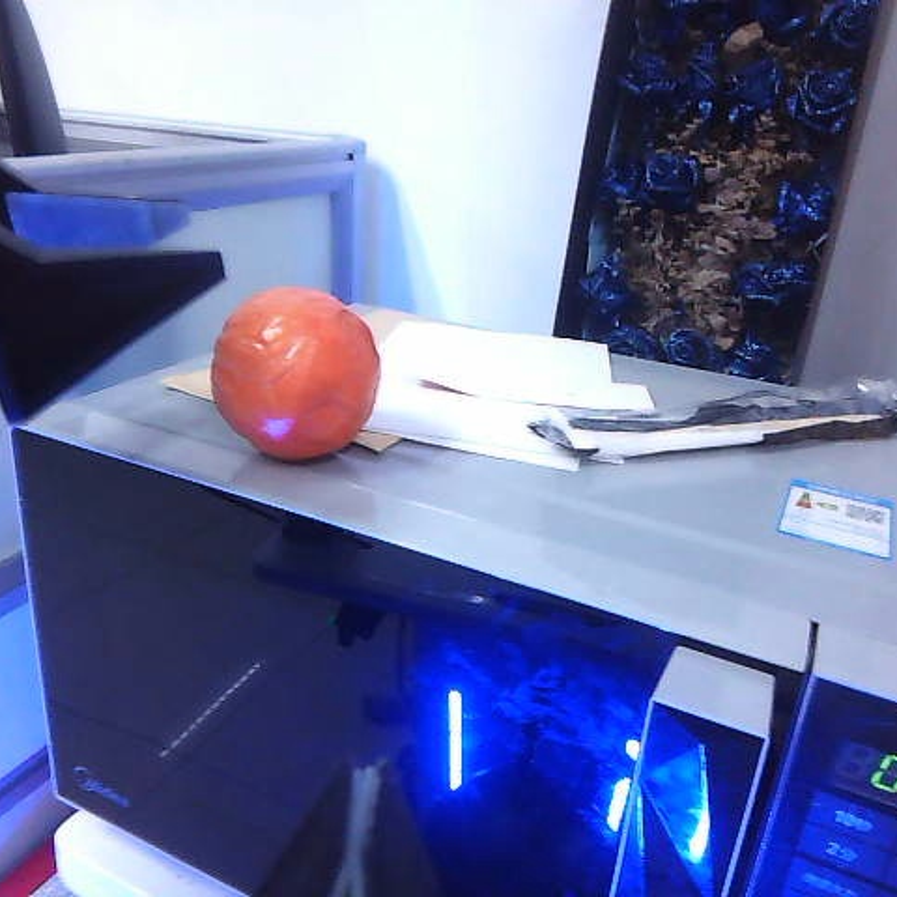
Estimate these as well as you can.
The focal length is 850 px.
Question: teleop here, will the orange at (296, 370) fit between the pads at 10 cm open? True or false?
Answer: True.

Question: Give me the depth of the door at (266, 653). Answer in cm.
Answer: 38.7 cm.

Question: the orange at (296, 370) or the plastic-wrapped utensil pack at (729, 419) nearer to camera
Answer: The orange.

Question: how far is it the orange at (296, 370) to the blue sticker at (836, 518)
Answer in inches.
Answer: 9.7 in.

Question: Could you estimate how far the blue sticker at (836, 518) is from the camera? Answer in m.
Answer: 0.379 m.

